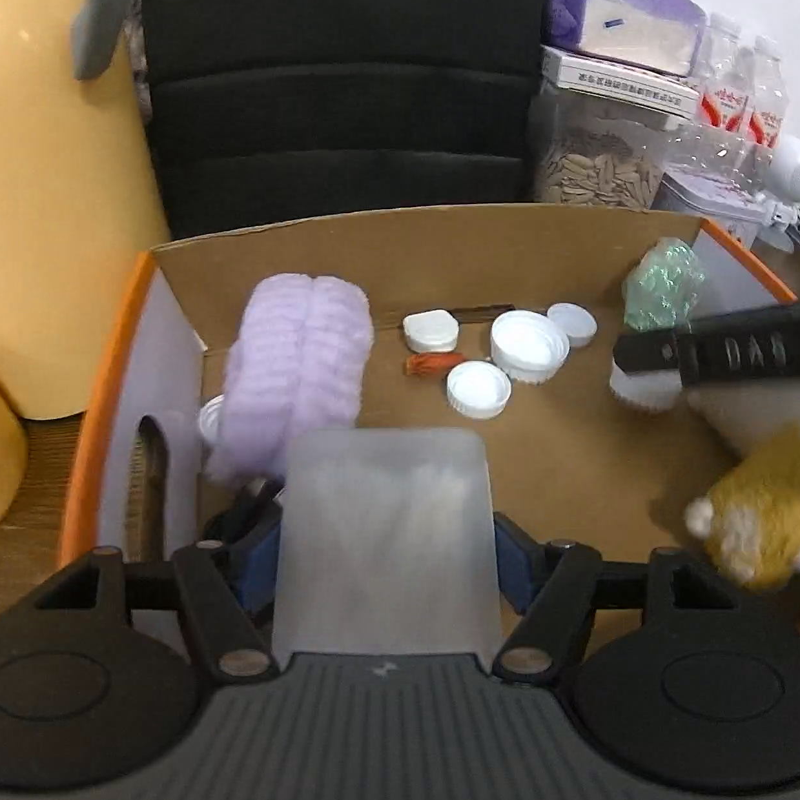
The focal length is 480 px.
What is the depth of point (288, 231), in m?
0.21
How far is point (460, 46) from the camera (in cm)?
23.2
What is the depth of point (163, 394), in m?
0.18
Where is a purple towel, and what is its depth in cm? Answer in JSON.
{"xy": [294, 367], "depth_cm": 17.5}
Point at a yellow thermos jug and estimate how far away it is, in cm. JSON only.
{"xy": [19, 168], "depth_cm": 12.6}
